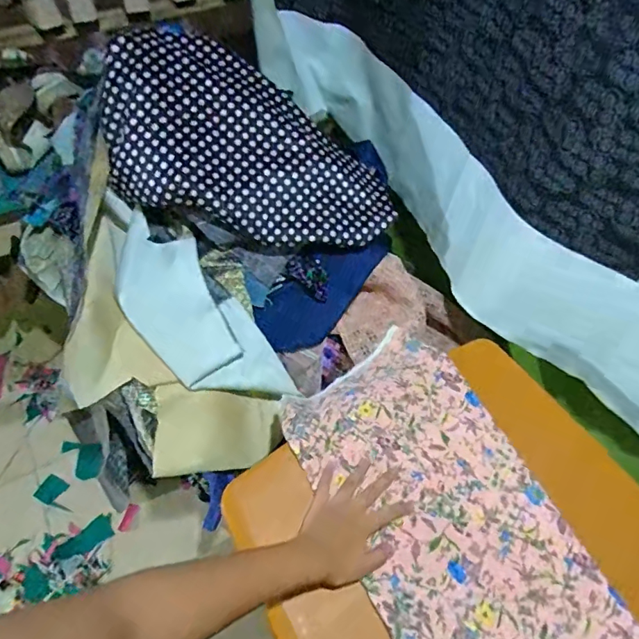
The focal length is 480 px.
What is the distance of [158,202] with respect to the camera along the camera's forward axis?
78.6cm

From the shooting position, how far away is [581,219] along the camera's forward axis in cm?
63.8

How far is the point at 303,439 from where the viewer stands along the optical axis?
0.61 meters

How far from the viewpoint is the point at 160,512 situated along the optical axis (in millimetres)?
1275

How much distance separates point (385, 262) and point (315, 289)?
0.16 m

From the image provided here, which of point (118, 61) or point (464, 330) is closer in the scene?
point (118, 61)

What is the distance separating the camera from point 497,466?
0.61m

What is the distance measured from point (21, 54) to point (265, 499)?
1009mm

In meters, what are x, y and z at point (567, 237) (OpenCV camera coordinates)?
(0.346, -0.115, 0.667)

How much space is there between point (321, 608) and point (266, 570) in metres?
0.33

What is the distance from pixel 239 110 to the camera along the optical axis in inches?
31.63

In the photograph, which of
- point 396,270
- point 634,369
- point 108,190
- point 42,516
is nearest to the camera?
point 634,369

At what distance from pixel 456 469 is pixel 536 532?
4.39 inches

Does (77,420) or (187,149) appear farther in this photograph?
(77,420)

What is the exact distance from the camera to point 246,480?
22.78 inches

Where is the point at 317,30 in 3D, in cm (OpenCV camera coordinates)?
(-0.4, -63.4, 104.9)

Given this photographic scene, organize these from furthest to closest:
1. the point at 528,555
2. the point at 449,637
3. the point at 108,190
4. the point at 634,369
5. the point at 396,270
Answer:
the point at 396,270
the point at 108,190
the point at 634,369
the point at 528,555
the point at 449,637

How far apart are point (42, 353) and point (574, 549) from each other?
1.48 metres

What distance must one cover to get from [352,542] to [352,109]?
3.162 feet

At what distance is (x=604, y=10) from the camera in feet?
1.73

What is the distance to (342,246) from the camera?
84.0 cm

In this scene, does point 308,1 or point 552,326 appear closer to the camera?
point 552,326

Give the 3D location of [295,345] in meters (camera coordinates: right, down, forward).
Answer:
(-0.043, 0.047, 0.864)
